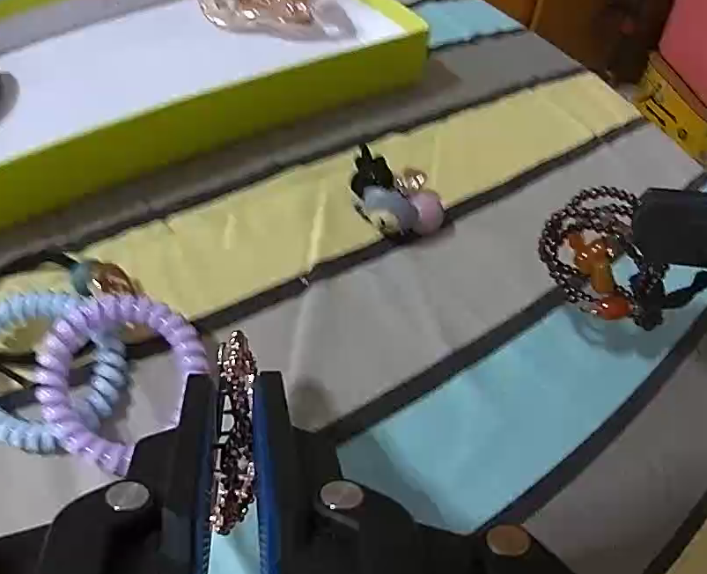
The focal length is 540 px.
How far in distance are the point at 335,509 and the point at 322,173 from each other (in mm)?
162

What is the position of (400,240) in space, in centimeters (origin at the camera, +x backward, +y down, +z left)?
(-20.5, -1.7, -1.8)

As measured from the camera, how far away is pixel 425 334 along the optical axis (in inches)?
7.20

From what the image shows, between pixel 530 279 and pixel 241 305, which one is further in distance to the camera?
pixel 530 279

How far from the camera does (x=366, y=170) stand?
0.20 metres

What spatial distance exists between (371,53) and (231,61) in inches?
3.04

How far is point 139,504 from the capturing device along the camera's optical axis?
0.07 meters

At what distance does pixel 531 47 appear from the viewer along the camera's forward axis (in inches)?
12.53

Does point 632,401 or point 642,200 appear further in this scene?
point 632,401

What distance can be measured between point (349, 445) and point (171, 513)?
0.09m

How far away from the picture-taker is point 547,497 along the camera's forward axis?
155 millimetres

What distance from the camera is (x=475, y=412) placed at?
0.555 feet

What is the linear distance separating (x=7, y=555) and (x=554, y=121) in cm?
29.2

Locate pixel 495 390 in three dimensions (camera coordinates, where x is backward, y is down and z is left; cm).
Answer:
(-17.5, 3.4, -4.8)

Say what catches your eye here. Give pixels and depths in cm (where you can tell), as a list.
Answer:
- bed [460,349]: 18.2 cm
- bobble hair tie [394,203]
- green tray [143,137]: 18.6 cm

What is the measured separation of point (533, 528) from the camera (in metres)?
0.15

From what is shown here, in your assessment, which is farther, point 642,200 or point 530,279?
point 530,279

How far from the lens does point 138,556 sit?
68 mm
